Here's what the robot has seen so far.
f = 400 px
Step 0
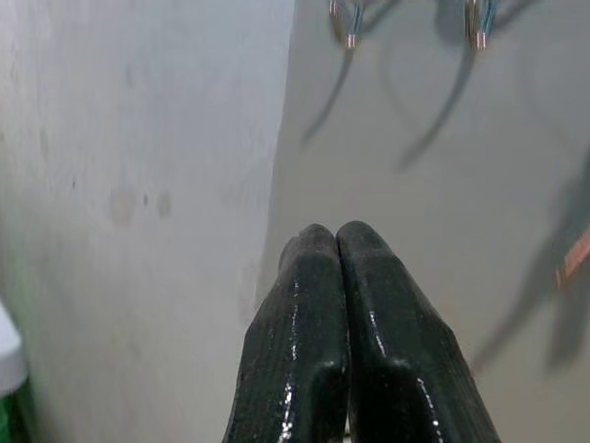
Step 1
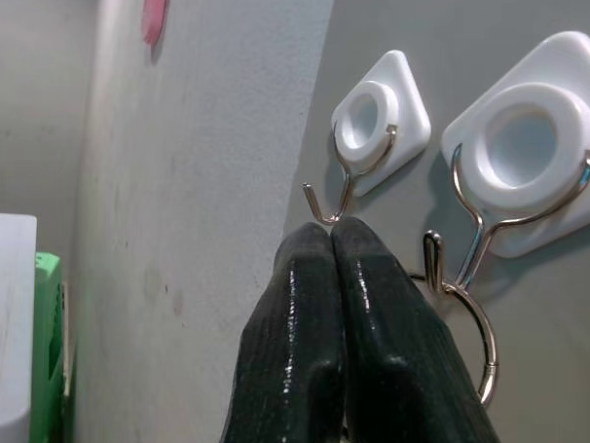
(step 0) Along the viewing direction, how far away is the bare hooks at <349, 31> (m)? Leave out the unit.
0.185
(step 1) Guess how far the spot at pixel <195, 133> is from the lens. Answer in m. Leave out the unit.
0.339
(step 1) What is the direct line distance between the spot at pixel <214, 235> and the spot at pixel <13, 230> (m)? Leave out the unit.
0.777
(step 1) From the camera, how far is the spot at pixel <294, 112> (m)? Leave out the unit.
0.200
